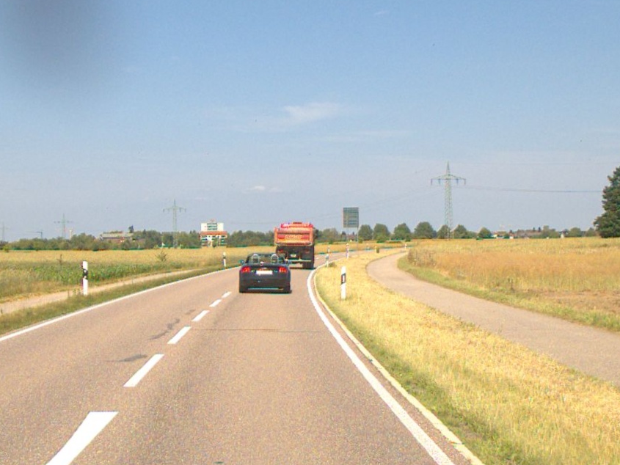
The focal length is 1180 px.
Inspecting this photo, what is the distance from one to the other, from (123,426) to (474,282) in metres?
41.8

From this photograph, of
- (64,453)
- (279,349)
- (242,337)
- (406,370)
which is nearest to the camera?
(64,453)

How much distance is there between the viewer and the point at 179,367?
14989 mm

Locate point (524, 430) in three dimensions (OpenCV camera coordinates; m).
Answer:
(1.76, 1.55, 9.76)

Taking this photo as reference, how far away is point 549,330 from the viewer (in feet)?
86.0

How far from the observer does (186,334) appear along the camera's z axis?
20652 millimetres

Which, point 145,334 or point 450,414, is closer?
point 450,414

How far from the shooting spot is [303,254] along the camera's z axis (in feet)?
258

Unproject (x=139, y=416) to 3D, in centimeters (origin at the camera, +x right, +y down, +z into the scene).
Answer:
(-155, 159, 1065)

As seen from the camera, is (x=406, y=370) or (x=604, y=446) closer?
(x=604, y=446)

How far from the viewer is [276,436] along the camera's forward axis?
9605 millimetres

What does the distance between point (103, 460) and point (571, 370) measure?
383 inches

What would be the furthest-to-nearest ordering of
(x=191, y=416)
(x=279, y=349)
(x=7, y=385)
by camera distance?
(x=279, y=349)
(x=7, y=385)
(x=191, y=416)

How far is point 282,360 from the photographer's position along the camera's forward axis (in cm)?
1609

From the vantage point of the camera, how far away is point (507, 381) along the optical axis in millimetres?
14131

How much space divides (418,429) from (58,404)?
140 inches

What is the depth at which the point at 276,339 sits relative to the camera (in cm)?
1958

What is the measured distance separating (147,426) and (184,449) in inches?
53.0

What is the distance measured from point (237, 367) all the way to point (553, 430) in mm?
6196

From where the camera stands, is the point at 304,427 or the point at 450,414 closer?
the point at 304,427

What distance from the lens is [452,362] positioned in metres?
15.1

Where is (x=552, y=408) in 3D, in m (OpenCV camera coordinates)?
(2.30, 1.59, 11.31)

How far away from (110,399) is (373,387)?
10.1ft
